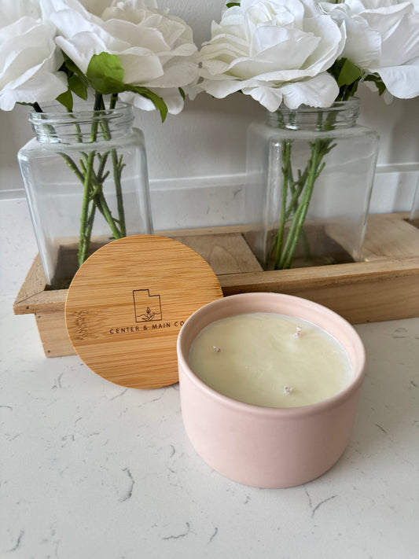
Operator: Give me the depth of the clear glass jar at pixel (84,185). (in centimeters) No need to be exact. Reply in plain English.
Robot: The distance between the camera and the clear glass jar at pixel (84,185) comes out to 43 centimeters.
Operator: Give me the depth of the pink ceramic candle jar at pixel (261,427). (in centimeters) No need to be exact. Reply in plain English.
Robot: The distance between the camera and the pink ceramic candle jar at pixel (261,427) comes out to 34 centimeters.
Operator: Give me the depth of the white candle wax at pixel (270,360). (in centimeters) No need to be exact. Reply in plain English.
Robot: The distance between the camera and the white candle wax at pixel (270,360) comes out to 39 centimeters.
Operator: Give me the depth of the green flower stem at pixel (298,194). (in centimeters) No need to be exact. Reply in plain English.
Robot: The distance between the camera and the green flower stem at pixel (298,194) comes out to 48 centimeters.
Operator: Give me the depth of the bamboo candle lid at pixel (136,307). (in centimeters) No need to be exact. Reply in plain English.
Robot: The distance between the camera and the bamboo candle lid at pixel (136,307) comes out to 43 centimeters.
Operator: Give me the depth of the spot at pixel (64,465). (in centimeters) No need to be exact. Reply in plain English.
Robot: The distance between the camera and the spot at pixel (64,465) comes out to 39 centimeters.
Operator: Give me the direct distance from the white candle wax at pixel (270,360) to the bamboo candle lid at pixel (136,307). (in centimeters) No need to be exact. Reply in plain English.
Robot: The direct distance between the white candle wax at pixel (270,360) and the bamboo candle lid at pixel (136,307) works out to 10 centimeters.
Operator: how far is it the spot at pixel (47,0) to the green flower stem at pixel (298,194)
(in centimeters) No need to be exact. Reply in plain English.
Robot: The straight-line distance between the spot at pixel (47,0) and the green flower stem at pixel (298,194) is 22 centimeters.
